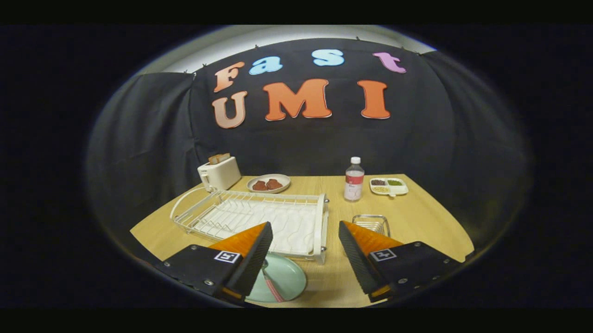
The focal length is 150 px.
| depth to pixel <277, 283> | 8.0 inches |
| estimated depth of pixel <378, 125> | 25.7 inches |
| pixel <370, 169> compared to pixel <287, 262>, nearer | pixel <287, 262> |
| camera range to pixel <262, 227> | 5.2 inches |
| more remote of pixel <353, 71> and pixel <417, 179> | pixel <417, 179> |
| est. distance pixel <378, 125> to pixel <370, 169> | 10.6 inches |
